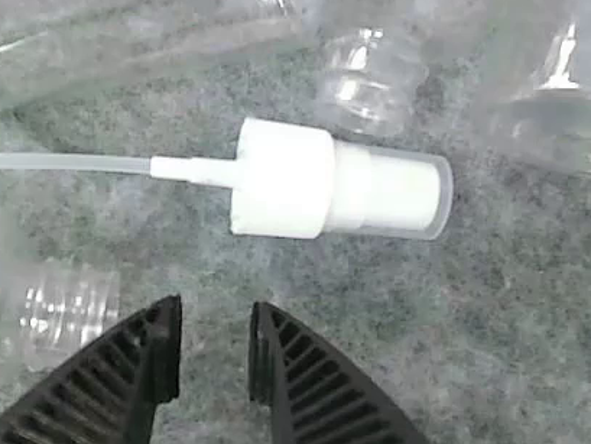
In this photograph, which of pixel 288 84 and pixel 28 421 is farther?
pixel 288 84

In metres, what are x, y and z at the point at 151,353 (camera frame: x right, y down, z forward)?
(-0.025, 0.023, 0.113)

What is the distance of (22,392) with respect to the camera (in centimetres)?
13.0

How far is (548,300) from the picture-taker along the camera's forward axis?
14.5 cm

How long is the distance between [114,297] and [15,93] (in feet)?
0.16

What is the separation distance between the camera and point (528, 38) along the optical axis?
154 mm

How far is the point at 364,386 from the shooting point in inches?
4.13

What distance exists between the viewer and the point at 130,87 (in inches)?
5.58

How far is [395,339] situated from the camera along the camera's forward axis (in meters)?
0.14

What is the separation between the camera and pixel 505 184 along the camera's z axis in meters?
0.15

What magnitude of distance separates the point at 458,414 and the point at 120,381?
0.240ft

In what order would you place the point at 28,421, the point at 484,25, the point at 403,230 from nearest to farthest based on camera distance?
the point at 28,421, the point at 403,230, the point at 484,25

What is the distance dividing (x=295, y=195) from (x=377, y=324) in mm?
37

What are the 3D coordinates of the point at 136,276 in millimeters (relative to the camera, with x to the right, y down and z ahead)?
(-34, 12, 136)

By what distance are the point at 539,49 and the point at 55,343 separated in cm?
12.5

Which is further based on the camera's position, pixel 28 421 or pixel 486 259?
pixel 486 259

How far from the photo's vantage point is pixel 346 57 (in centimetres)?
14.8

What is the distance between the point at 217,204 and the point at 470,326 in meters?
0.06

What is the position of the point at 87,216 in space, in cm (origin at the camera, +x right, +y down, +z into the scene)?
(-4.4, -0.1, 13.6)

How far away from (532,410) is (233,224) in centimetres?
7.4

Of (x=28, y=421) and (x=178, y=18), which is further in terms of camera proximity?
(x=178, y=18)

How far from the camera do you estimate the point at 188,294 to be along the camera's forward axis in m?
0.14

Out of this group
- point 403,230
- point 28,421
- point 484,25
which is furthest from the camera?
point 484,25
